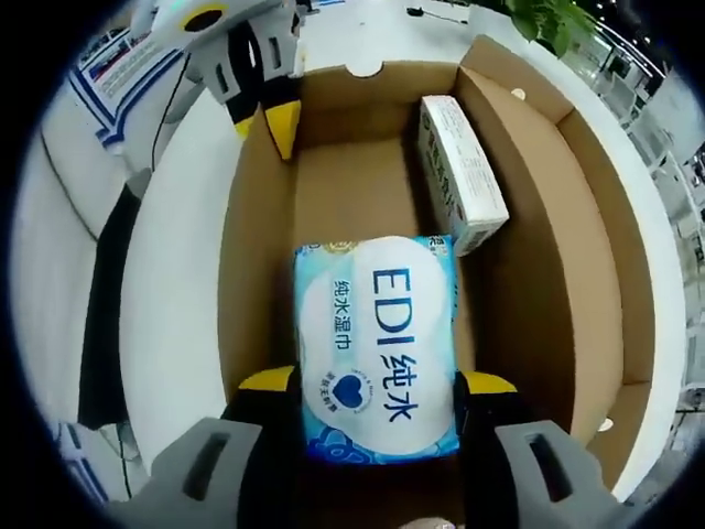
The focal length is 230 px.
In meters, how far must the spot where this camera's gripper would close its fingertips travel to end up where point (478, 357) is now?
0.074

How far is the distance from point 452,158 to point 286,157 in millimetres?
123

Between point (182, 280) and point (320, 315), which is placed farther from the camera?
point (182, 280)

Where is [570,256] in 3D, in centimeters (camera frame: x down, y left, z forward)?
(-0.6, -9.9, 8.3)

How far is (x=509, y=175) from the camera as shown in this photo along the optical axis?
0.361ft

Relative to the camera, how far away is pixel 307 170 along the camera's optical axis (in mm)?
198

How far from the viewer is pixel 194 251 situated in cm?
18.6

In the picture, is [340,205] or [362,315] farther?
[340,205]

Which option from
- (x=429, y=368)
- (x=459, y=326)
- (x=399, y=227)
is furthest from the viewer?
(x=399, y=227)

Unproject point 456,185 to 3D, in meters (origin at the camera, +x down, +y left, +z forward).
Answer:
(-0.047, -0.049, 0.120)

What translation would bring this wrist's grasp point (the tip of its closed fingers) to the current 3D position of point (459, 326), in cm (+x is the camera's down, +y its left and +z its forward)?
(-1.3, -5.5, 3.2)

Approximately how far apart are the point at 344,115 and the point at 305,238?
11.4cm

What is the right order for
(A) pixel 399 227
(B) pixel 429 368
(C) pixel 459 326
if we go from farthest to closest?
(A) pixel 399 227 → (C) pixel 459 326 → (B) pixel 429 368

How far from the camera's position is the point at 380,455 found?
0.288 ft

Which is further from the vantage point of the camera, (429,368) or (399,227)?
(399,227)

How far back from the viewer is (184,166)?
8.73 inches

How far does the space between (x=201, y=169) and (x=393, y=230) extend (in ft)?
0.831

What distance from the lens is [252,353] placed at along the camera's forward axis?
4.04 inches

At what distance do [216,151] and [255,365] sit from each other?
27.1 centimetres

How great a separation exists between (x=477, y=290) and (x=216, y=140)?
35.3cm

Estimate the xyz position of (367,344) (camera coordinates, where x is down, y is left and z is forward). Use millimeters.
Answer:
(34, 1, 102)

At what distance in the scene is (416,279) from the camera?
0.110 meters

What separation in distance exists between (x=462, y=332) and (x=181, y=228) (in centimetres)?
29.6

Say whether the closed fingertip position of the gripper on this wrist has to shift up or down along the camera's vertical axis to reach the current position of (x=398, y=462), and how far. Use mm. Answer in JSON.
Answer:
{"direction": "down", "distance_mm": 43}

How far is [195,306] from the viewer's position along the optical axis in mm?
172

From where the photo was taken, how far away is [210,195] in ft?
0.667

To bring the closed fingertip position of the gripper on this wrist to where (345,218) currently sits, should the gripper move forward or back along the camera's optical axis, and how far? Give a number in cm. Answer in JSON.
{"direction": "forward", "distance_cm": 5.7}
